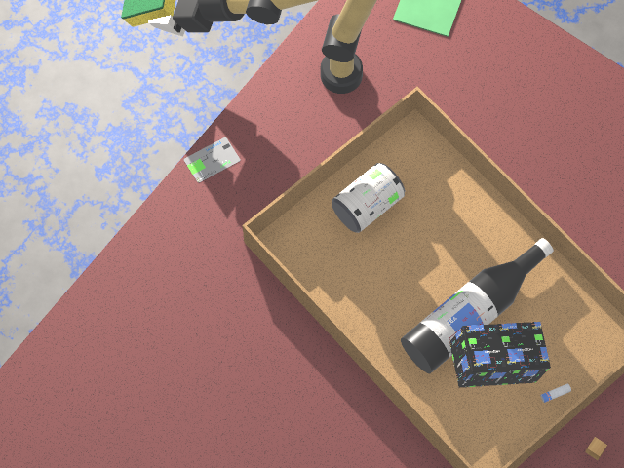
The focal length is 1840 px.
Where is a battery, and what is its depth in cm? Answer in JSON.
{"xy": [556, 393], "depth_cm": 304.5}
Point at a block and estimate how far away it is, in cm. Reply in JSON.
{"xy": [596, 448], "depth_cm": 300.0}
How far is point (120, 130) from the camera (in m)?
4.182
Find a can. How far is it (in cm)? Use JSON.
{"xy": [368, 197], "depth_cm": 312.2}
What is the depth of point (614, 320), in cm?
310.9
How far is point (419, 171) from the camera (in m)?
3.220
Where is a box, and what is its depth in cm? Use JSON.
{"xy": [499, 354], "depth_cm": 296.0}
